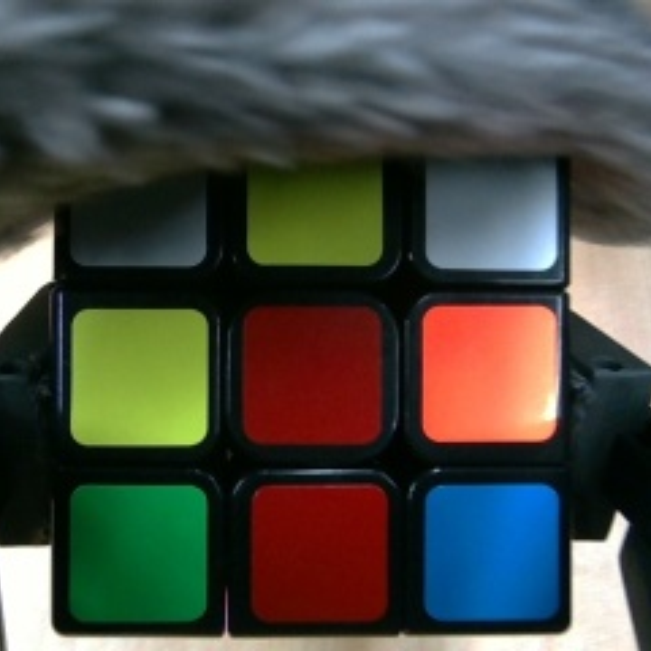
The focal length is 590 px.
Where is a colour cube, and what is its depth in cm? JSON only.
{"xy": [310, 402], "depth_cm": 7.0}
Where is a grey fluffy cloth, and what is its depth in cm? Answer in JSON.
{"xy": [326, 85], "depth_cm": 6.3}
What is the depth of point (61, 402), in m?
0.071
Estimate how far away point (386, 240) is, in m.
0.070
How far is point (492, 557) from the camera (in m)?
0.070
